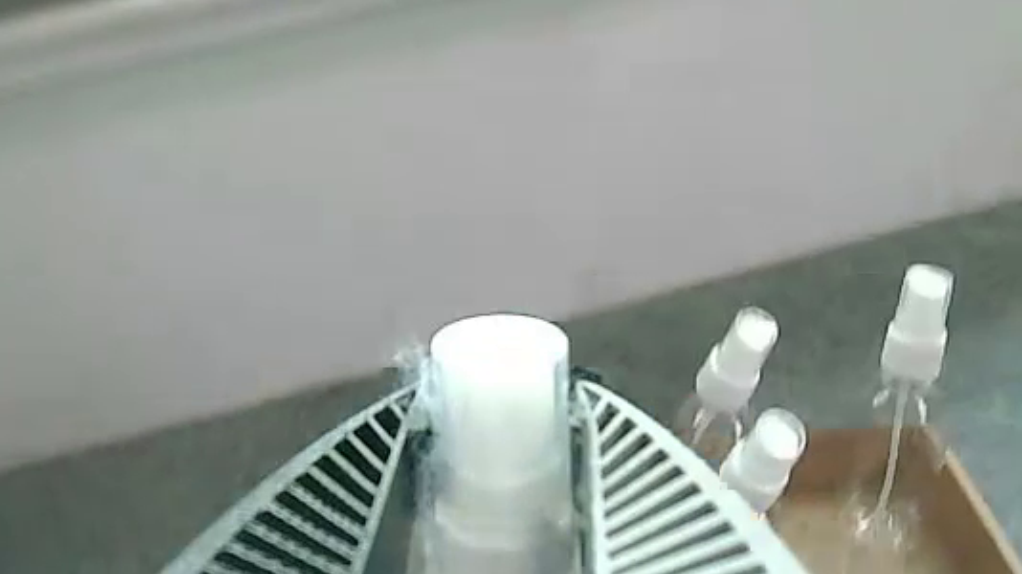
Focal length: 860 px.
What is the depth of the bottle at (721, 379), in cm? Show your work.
True span ≈ 2.2 cm
Edge pixels: (701, 369), (750, 395)
Span in the image = √((750 − 701)² + (395 − 369)²) = 55 px
Distance from the camera = focal length × true span / span in the image = 860 × 2.2 / 55 = 34.4 cm
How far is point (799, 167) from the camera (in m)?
0.563
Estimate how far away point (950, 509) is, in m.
0.407
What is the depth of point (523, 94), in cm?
49.1
